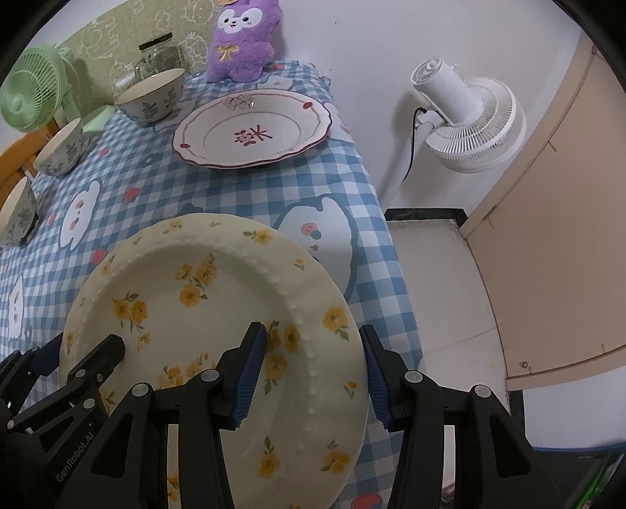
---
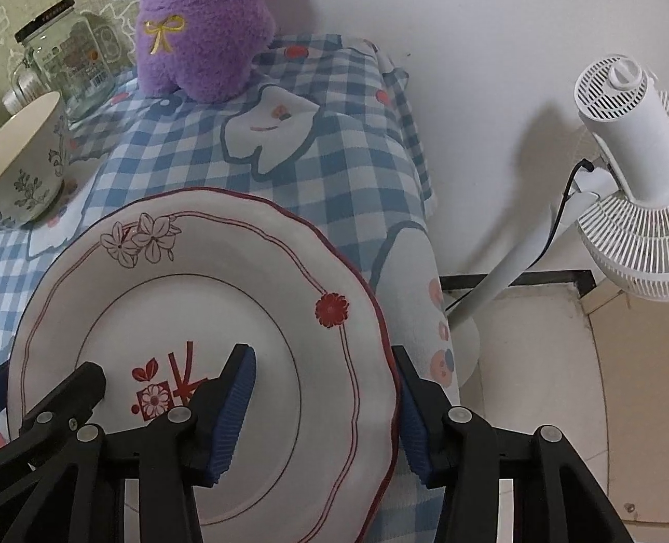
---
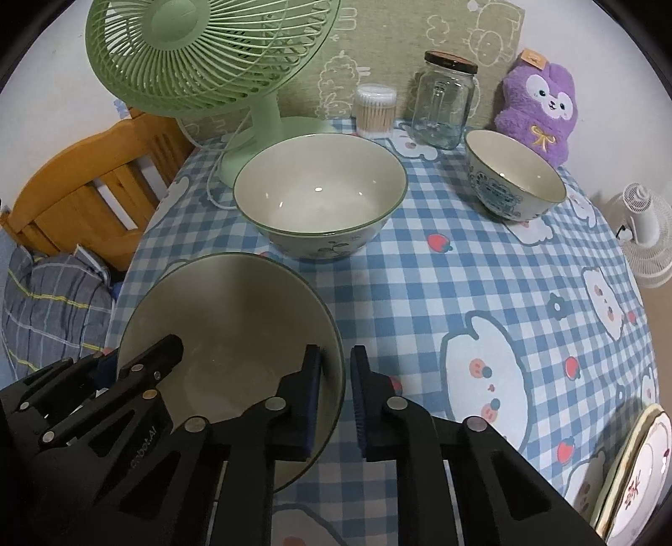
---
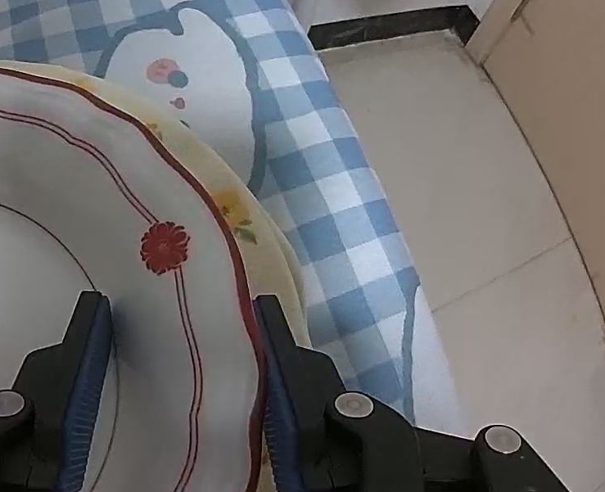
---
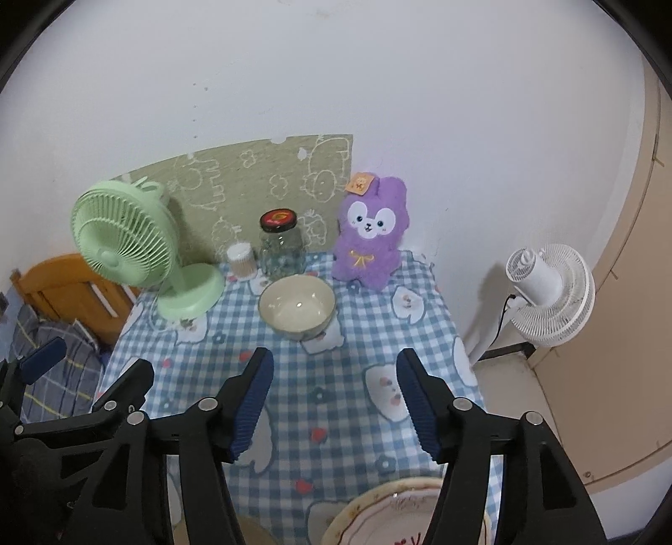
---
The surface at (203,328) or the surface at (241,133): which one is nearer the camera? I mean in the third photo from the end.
Comparing how far the surface at (203,328) and the surface at (241,133) are from the camera, the nearer is the surface at (203,328).
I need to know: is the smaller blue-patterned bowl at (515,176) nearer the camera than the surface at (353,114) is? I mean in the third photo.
Yes.
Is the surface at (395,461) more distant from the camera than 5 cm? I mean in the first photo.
Yes.
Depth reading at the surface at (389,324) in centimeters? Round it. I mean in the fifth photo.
The range from the camera to the surface at (389,324) is 46 cm.
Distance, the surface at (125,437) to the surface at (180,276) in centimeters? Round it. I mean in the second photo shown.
A string stretched from the surface at (125,437) to the surface at (180,276) would measure 8 cm.
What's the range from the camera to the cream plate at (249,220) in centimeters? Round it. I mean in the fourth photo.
Looking through the camera, the cream plate at (249,220) is about 12 cm away.
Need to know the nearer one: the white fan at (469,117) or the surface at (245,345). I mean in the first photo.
Of the white fan at (469,117) and the surface at (245,345), the camera is closer to the surface at (245,345).
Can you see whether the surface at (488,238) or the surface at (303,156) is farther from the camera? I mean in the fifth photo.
Of the surface at (488,238) and the surface at (303,156), the camera is farther from the surface at (488,238).
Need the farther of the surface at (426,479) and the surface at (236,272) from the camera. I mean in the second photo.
Looking at the surface at (426,479) and the surface at (236,272), the one further back is the surface at (236,272).
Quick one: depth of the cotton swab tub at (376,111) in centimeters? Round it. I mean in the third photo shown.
In camera coordinates, the cotton swab tub at (376,111) has a depth of 28 cm.
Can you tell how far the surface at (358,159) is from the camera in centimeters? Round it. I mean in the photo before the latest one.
The surface at (358,159) appears at a camera distance of 20 cm.
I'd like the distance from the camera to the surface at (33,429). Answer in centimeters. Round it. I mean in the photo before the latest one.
By my estimate, the surface at (33,429) is 7 cm from the camera.
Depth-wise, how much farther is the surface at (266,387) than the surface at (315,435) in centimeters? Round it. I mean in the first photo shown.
The depth gap between the surface at (315,435) and the farther surface at (266,387) is 3 cm.
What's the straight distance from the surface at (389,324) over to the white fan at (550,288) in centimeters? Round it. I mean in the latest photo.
The vector from the surface at (389,324) to the white fan at (550,288) has a length of 44 cm.
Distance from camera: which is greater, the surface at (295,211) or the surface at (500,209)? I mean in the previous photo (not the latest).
Measured from the camera, the farther of the surface at (295,211) and the surface at (500,209) is the surface at (500,209).
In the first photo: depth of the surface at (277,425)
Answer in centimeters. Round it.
The z-distance from the camera to the surface at (277,425) is 10 cm.
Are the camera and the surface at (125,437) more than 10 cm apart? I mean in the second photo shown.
No.
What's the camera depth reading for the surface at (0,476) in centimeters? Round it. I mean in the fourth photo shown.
The camera is separated from the surface at (0,476) by 6 cm.
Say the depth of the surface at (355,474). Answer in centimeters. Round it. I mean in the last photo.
By my estimate, the surface at (355,474) is 27 cm from the camera.
